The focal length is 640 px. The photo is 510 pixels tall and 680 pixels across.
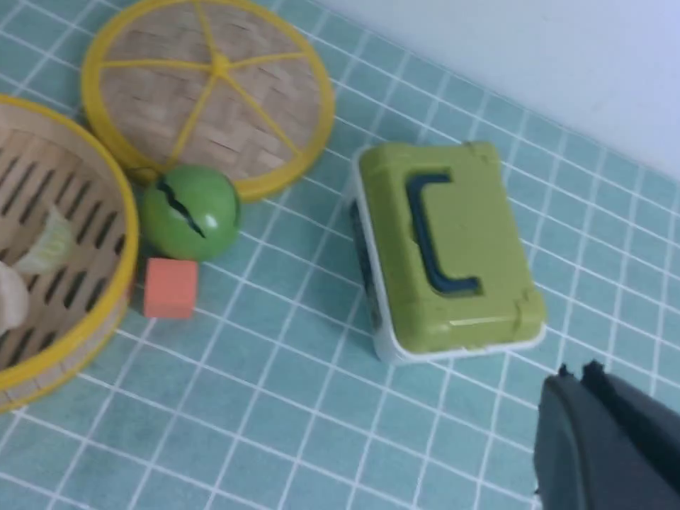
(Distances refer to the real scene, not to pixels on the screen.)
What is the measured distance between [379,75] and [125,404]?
427 mm

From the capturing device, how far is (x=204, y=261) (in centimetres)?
50.8

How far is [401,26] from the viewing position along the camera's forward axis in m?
0.71

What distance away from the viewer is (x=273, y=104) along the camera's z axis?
0.60 metres

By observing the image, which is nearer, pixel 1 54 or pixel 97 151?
pixel 97 151

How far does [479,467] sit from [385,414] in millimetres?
86

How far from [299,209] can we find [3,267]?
0.823 feet

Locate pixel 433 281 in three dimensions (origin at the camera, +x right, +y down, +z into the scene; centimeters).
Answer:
(6.9, 2.0, 47.8)

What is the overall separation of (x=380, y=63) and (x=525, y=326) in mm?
356

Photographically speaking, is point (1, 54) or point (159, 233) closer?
point (159, 233)

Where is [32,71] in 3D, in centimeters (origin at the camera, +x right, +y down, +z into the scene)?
(-28.2, -16.8, 59.1)

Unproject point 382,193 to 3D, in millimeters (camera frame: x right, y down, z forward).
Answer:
(34, -49, 511)

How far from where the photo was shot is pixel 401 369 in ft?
1.78

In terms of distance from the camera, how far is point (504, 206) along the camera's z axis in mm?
526

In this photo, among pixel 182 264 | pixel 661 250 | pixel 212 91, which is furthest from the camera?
pixel 661 250

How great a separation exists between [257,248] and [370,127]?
0.19m

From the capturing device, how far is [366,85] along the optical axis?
685mm

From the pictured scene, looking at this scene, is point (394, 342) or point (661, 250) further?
point (661, 250)

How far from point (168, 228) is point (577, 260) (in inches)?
15.78

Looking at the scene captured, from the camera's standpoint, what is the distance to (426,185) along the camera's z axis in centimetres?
51.7

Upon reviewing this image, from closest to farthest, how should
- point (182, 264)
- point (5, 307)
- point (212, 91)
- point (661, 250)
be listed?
1. point (5, 307)
2. point (182, 264)
3. point (212, 91)
4. point (661, 250)

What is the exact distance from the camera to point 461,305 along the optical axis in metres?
0.47

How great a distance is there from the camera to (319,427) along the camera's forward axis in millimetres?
503
